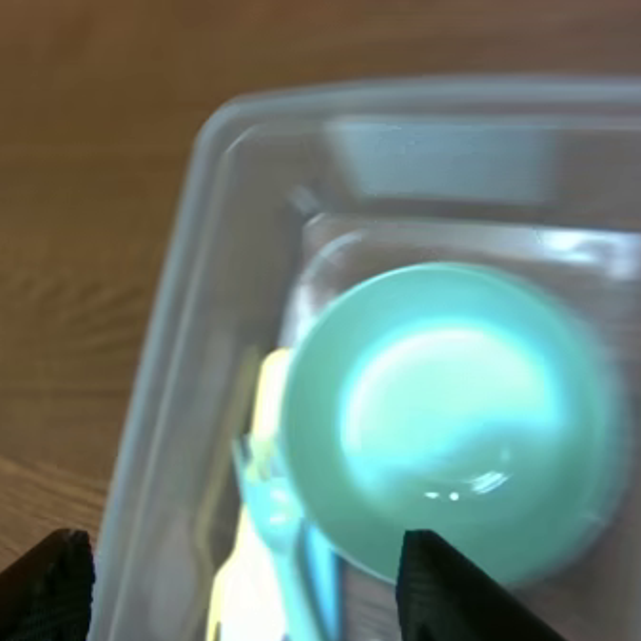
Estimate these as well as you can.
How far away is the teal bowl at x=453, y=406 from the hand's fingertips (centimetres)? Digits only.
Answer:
19.7
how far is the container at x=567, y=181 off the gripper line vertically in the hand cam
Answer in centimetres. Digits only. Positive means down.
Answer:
-2.8
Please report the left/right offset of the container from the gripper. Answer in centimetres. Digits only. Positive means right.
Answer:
12.9
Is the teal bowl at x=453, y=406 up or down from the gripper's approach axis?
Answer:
down
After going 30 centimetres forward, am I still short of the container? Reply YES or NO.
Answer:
NO
